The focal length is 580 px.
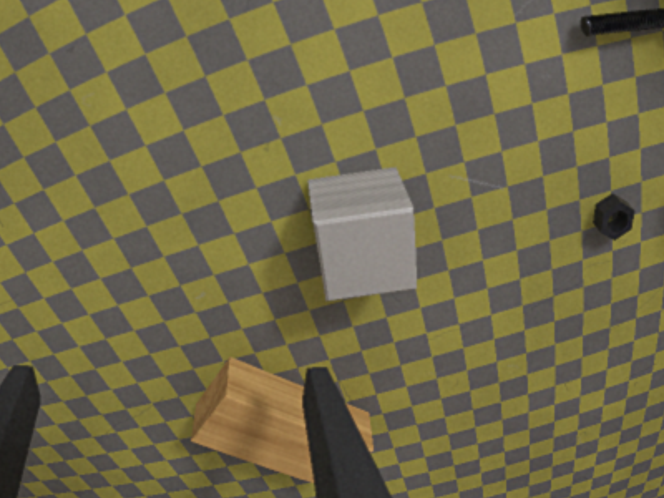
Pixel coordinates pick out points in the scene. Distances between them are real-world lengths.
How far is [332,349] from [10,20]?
155mm

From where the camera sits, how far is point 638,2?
149 millimetres

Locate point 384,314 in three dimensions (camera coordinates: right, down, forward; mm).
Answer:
(19, 23, 204)

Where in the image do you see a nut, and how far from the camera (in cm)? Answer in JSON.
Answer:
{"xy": [620, 219], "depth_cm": 18.7}

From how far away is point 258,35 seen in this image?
0.148 m

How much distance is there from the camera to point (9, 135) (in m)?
0.154

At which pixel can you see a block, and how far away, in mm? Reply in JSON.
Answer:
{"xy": [259, 419], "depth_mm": 199}

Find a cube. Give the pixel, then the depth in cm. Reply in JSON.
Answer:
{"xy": [364, 233], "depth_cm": 15.3}

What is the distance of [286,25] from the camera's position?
14.8 centimetres

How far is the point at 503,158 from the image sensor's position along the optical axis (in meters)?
0.174

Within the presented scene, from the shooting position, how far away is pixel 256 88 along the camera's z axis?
156 millimetres

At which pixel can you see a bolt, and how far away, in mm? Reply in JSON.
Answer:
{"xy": [643, 20], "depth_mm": 145}

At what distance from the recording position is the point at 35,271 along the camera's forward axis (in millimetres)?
181

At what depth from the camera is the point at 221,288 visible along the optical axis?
192 millimetres

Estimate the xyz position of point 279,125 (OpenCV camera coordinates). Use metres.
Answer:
(-0.014, -0.036, 0.163)
